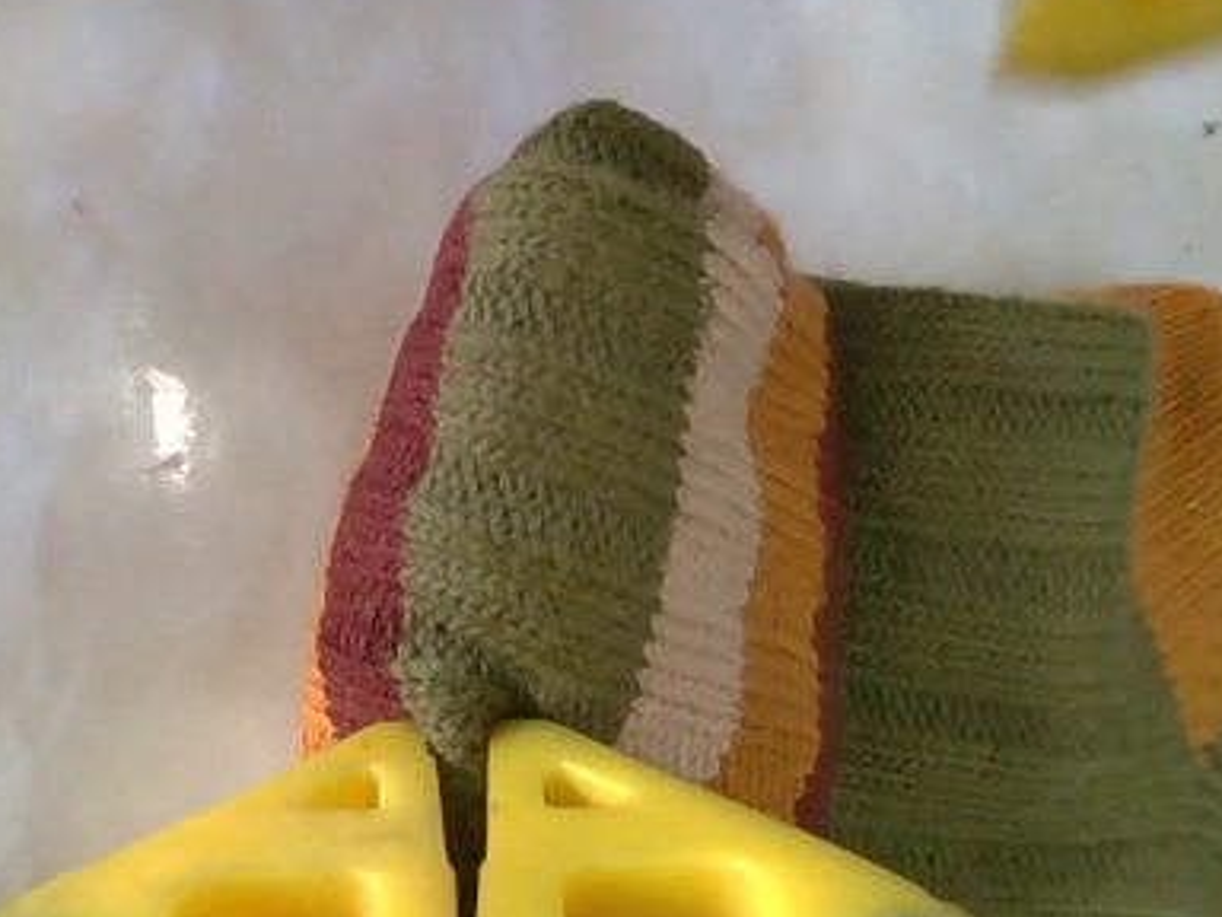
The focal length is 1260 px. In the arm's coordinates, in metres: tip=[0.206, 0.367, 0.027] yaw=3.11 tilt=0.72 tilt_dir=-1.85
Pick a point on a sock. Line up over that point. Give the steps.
Sock: at (1023, 597)
Where the gripper would land: (400, 773)
Error right in the image ≈ 0.054 m
Error up in the image ≈ 0.015 m
Image right, in the arm's axes = (cos(yaw), sin(yaw)) = (cos(3.11), sin(3.11)) = (-1.000, 0.032)
Image up, in the arm's axes = (-sin(yaw), cos(yaw)) = (-0.032, -1.000)
Move = error right * image right + error up * image up = 0.054 * (-1.000, 0.032) + 0.015 * (-0.032, -1.000) = (-0.054, -0.013) m
Target = tip + move = (0.206, 0.367) + (-0.054, -0.013) = (0.152, 0.354) m
Length of the move = sqrt((-0.054)^2 + (-0.013)^2) = 0.056 m
Lined up before moving (within 0.02 m)? 0.056 >= 0.02, so no
